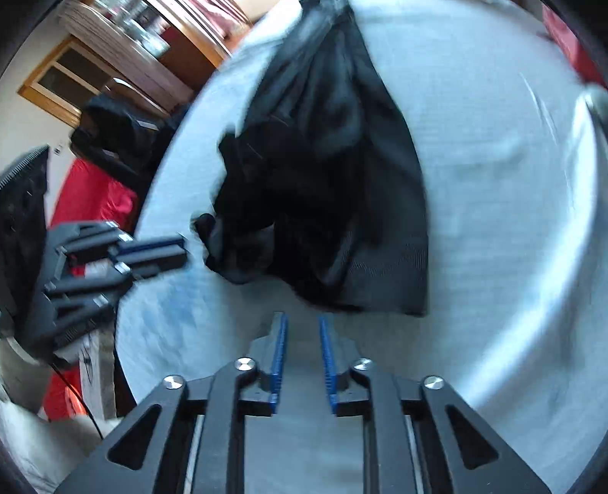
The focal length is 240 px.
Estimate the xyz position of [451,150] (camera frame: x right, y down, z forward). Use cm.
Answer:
(11.2, -7.4, 14.3)

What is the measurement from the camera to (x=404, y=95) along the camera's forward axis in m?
0.175

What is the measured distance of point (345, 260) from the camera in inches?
5.69

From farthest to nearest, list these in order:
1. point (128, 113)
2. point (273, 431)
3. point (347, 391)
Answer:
point (128, 113), point (273, 431), point (347, 391)

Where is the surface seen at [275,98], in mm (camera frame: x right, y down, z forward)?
(-30, -163, 219)

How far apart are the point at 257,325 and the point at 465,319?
0.140m

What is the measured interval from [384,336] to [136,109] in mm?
1277

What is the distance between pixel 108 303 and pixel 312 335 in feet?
0.414

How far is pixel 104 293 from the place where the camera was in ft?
0.313

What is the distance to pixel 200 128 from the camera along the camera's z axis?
0.982 ft

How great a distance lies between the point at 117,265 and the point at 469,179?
237mm

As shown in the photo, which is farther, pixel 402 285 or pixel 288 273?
pixel 288 273

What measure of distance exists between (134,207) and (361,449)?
2.046 meters

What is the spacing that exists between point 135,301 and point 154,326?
0.061m

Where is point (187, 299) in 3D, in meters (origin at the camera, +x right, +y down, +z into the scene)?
(-0.110, 0.049, 0.199)

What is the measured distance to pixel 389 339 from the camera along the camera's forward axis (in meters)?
0.125

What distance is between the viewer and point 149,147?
2.501 feet

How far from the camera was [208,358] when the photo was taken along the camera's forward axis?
0.560 feet

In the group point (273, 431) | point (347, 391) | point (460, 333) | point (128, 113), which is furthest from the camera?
point (128, 113)

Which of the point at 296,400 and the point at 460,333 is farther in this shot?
the point at 296,400

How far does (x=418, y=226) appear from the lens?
0.136m

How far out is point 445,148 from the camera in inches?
5.73

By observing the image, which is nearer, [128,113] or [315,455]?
[315,455]
